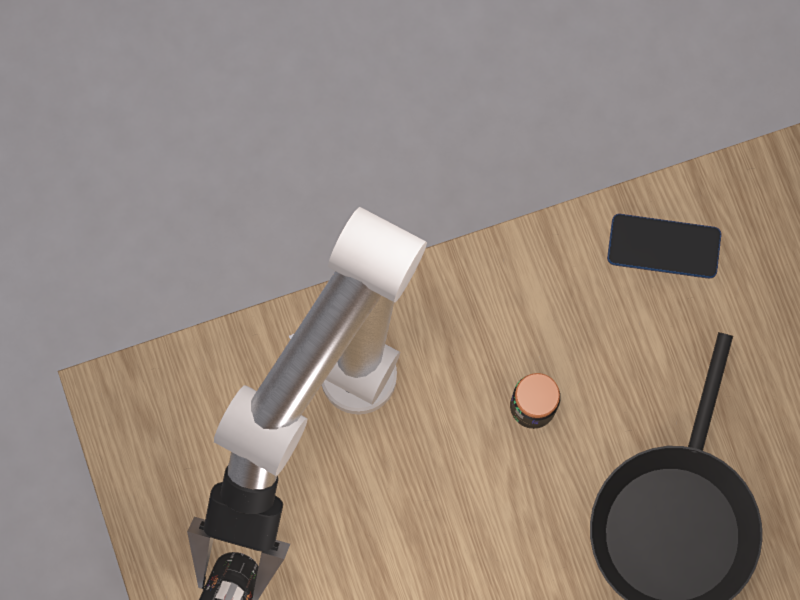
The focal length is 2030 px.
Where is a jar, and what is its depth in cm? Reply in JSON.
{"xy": [535, 400], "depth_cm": 280.3}
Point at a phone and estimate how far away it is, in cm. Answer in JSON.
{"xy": [664, 246], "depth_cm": 294.3}
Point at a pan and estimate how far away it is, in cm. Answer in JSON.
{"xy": [678, 516], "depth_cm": 286.2}
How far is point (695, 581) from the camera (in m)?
2.842
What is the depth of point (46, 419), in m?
3.704
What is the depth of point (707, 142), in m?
3.824
